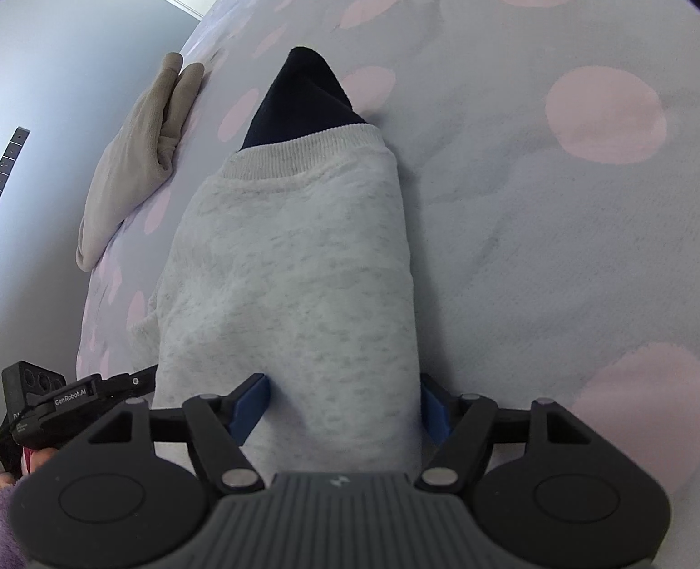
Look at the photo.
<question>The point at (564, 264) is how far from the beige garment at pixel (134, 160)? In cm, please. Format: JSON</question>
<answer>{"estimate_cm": 55.8}</answer>
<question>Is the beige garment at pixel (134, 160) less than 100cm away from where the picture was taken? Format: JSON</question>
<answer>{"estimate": true}</answer>
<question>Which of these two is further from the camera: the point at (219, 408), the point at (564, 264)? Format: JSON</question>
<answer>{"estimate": "point at (564, 264)"}</answer>
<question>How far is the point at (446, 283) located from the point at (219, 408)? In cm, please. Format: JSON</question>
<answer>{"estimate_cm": 11.4}</answer>
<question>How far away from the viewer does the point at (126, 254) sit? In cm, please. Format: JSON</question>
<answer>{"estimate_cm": 47.8}</answer>
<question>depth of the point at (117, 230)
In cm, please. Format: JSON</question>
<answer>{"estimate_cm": 57.1}</answer>
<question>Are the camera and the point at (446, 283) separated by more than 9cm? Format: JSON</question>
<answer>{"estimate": true}</answer>
